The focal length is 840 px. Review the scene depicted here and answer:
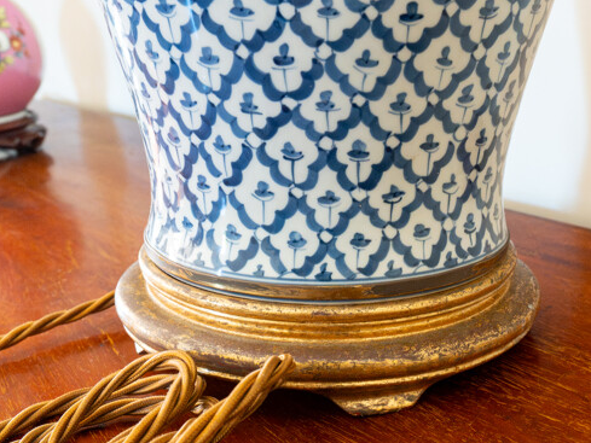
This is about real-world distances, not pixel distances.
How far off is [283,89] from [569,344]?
0.22m

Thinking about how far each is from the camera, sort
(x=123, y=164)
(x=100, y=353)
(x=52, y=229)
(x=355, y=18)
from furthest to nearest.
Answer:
(x=123, y=164) → (x=52, y=229) → (x=100, y=353) → (x=355, y=18)

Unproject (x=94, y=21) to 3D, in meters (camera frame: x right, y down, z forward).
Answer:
(-0.29, -0.29, 1.25)

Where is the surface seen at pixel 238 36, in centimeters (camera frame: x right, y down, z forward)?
(-2, -7, 33)

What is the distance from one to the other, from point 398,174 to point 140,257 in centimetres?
17

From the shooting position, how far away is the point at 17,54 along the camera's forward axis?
0.93 metres

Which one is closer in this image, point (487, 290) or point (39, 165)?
point (487, 290)

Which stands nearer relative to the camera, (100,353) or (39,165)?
(100,353)

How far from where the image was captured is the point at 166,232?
0.42 m

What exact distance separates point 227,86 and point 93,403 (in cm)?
15

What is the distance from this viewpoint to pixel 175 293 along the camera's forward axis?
41cm

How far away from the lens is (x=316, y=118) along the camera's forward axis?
0.35 metres

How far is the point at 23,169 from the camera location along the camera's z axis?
92 centimetres

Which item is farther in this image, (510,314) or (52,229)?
(52,229)

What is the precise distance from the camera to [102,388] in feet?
1.21

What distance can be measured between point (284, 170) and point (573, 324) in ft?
0.69

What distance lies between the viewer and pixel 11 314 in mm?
527

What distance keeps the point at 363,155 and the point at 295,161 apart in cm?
3

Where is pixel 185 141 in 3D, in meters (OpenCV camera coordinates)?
(-0.05, -0.04, 0.38)

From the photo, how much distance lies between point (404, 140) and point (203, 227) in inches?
4.0

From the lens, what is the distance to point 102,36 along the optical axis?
123cm

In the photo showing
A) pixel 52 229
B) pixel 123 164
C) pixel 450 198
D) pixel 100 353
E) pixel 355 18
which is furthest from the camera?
pixel 123 164

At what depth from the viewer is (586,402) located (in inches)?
15.1
